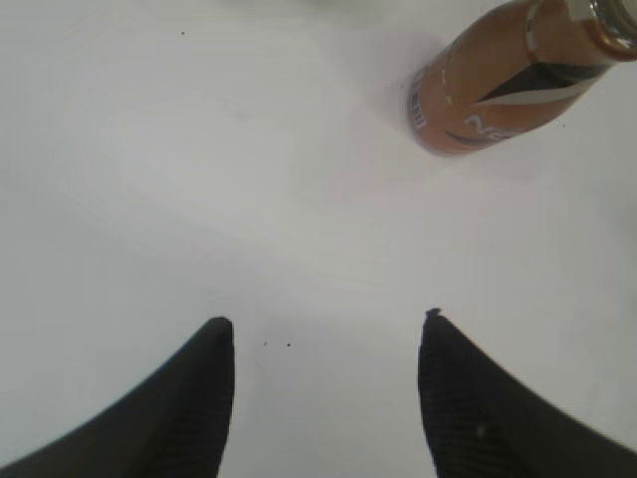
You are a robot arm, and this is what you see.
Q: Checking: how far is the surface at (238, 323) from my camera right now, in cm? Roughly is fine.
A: ~26 cm
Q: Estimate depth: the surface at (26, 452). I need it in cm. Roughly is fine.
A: ~24 cm
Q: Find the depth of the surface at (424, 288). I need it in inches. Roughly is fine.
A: ~11 in
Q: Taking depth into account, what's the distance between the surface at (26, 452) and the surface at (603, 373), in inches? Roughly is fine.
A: ~13 in
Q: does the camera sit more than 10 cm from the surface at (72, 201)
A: yes
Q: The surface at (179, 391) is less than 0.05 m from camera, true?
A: no
